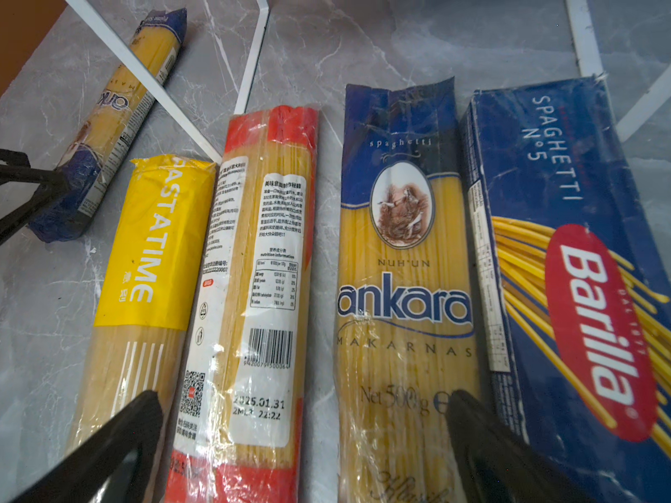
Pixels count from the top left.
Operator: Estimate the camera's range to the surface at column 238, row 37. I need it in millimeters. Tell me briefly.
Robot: Depth: 323 millimeters.
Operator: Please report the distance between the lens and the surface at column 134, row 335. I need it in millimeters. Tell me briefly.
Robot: I'd estimate 186 millimeters.
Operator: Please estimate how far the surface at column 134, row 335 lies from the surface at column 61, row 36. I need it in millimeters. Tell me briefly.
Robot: Somewhere around 582 millimeters.
